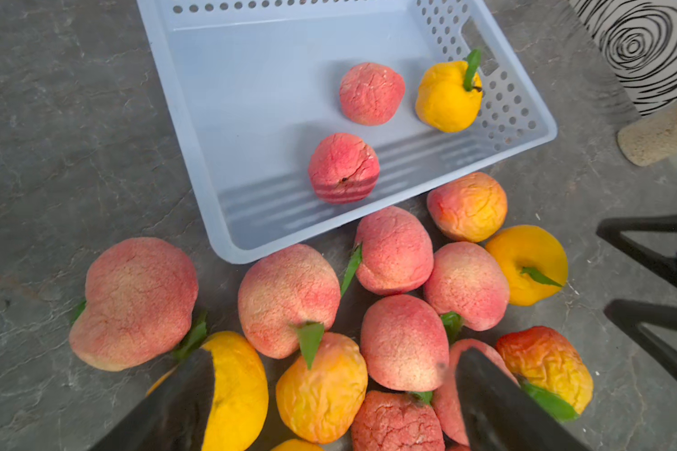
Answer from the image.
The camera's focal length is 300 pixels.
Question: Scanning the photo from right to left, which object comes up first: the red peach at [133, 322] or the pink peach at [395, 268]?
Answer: The pink peach.

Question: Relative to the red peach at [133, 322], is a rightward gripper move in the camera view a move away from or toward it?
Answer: Away from.

